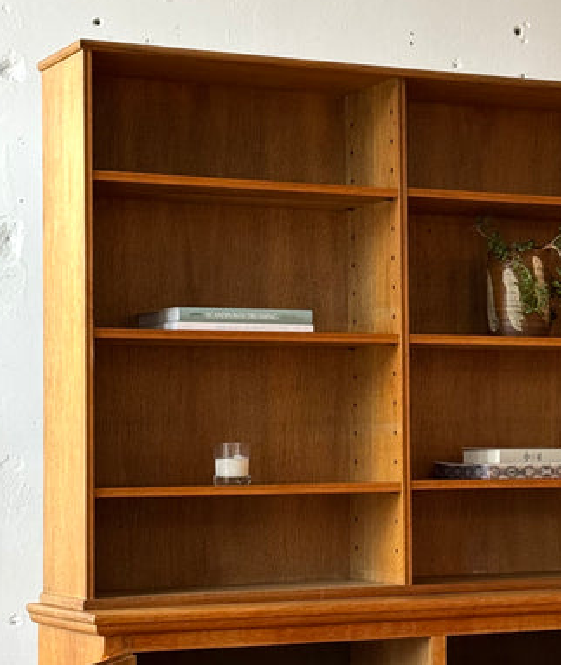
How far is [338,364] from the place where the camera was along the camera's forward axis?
4.38 m

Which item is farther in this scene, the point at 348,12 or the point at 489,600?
the point at 348,12

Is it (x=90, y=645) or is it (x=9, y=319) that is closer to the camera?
(x=90, y=645)

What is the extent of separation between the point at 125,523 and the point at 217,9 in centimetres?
170

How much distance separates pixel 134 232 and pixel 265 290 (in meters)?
0.40

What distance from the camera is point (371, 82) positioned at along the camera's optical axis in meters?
4.23

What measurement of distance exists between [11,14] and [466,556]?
7.01ft

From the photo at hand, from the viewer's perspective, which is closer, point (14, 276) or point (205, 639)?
point (205, 639)

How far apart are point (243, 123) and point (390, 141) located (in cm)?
45

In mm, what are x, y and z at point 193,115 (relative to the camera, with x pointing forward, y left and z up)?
(4280, 243, 604)

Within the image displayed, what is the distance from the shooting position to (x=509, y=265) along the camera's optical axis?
428 centimetres

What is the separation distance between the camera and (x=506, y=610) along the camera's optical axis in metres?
3.91

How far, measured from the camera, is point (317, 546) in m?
4.34

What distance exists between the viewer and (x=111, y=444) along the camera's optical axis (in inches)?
163

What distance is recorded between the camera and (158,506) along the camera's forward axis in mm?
4195

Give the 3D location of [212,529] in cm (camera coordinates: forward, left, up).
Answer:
(425, 19, -55)

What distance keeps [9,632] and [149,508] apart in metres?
0.72

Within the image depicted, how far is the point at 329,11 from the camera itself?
16.2 feet

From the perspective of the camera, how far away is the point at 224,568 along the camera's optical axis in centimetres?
424

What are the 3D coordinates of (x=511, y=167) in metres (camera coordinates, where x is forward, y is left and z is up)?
(4.60, -0.70, 0.50)

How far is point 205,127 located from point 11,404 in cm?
105
